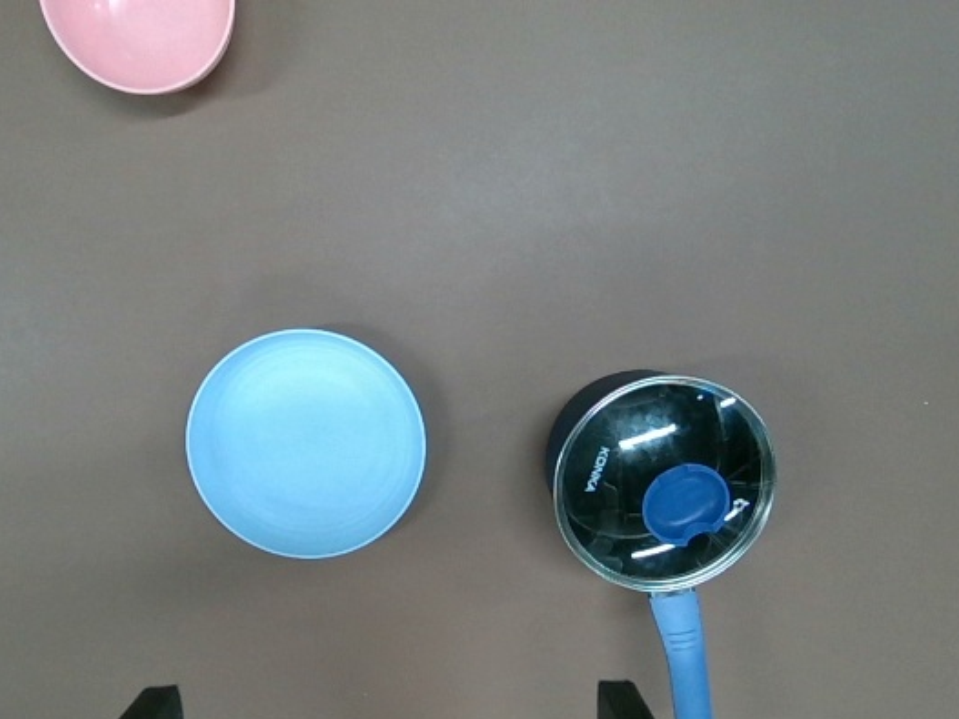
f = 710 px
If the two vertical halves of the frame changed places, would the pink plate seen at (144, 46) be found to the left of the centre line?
no
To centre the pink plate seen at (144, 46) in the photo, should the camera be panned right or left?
left
